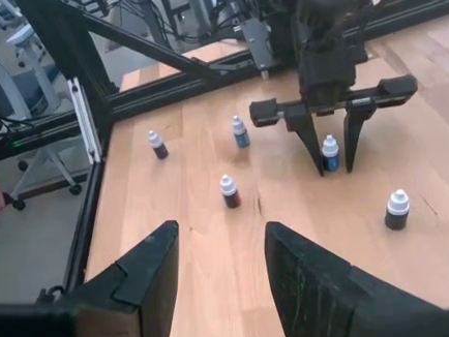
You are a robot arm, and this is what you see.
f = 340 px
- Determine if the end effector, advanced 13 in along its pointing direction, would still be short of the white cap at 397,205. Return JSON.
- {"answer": false}
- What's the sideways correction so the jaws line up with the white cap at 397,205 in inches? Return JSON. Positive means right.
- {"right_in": 7.0}
